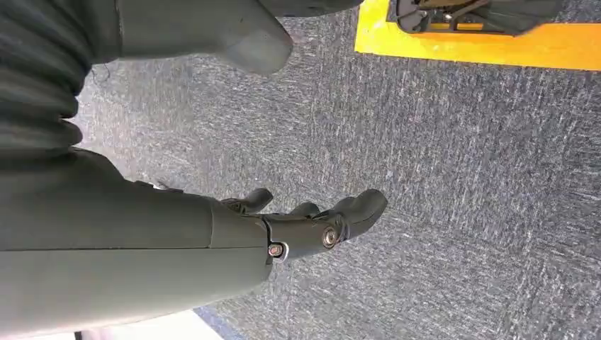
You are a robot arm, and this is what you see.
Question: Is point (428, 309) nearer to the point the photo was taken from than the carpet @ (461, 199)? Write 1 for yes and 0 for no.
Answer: 0

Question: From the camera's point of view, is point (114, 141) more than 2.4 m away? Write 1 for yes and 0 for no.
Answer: 0

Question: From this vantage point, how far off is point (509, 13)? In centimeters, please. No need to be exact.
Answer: It's 43 cm away.

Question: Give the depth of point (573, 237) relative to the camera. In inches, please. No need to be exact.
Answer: Close to 18 in.

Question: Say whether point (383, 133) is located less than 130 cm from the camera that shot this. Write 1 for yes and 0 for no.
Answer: 1

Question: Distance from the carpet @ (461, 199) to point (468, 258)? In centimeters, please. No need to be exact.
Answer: approx 11 cm

